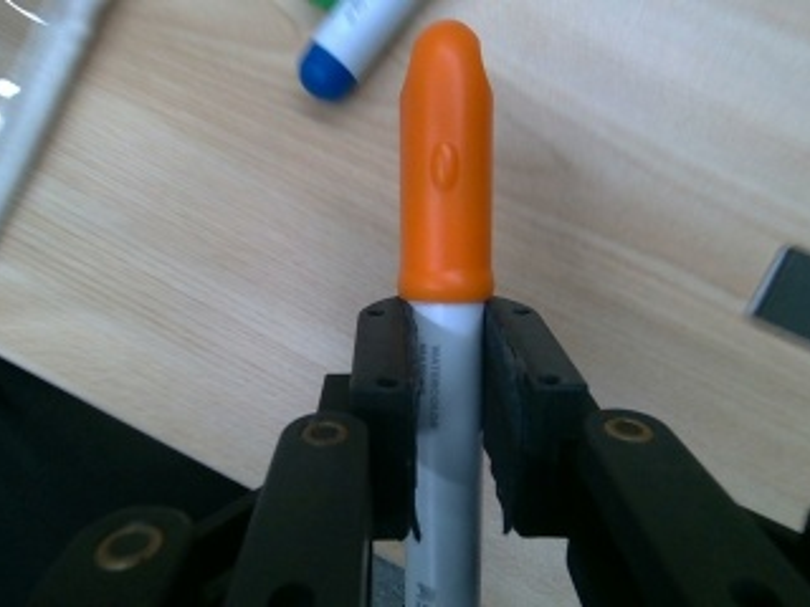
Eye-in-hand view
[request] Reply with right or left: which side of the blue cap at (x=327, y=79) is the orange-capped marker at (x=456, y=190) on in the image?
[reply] Right
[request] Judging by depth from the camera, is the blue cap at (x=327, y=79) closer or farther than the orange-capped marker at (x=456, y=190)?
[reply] Farther
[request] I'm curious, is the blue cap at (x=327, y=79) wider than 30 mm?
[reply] No
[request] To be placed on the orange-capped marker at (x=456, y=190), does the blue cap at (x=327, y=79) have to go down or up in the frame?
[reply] Down
